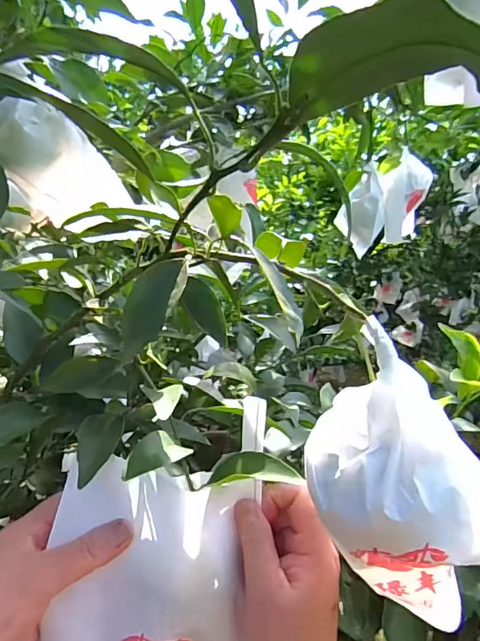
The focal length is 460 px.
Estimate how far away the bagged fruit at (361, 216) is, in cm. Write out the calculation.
Edges: (372, 162), (359, 259)
Physical size ≈ 17.8 cm
Size in pixels = √((372 − 359)² + (259 − 162)²) = 98 px
Depth = focal length × physical size / size in pixels = 460 × 17.8 / 98 = 83.6 cm
